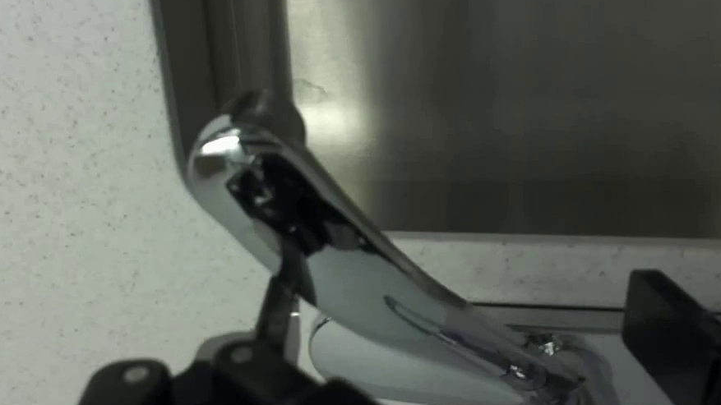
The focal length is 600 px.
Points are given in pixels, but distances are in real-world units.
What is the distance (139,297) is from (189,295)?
0.029 m

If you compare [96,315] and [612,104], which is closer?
[96,315]

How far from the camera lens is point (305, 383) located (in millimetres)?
100

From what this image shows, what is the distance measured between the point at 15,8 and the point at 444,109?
0.265 m

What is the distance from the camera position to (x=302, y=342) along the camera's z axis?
32.8 centimetres

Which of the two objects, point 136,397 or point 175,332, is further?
point 175,332

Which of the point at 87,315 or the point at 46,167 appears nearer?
the point at 46,167

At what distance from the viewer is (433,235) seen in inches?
11.79

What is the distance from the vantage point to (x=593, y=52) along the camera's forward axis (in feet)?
1.316

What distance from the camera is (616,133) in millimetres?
414

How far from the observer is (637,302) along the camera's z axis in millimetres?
155

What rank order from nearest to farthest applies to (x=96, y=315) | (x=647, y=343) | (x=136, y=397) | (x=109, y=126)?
(x=136, y=397) → (x=647, y=343) → (x=109, y=126) → (x=96, y=315)

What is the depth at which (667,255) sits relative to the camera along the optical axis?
0.287 m

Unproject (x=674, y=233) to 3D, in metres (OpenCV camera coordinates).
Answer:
(0.151, 0.015, 0.296)

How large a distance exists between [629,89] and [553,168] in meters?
0.070

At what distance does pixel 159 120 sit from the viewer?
0.280 metres

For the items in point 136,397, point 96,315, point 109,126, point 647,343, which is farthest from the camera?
point 96,315

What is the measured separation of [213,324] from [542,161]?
0.247 meters

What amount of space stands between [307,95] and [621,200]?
0.228 metres

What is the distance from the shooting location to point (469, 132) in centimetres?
42.5

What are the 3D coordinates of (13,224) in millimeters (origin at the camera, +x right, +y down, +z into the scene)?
(-182, 12, 312)

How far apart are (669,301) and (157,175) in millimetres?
231

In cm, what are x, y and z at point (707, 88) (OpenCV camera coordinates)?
(22.5, -7.4, 40.0)
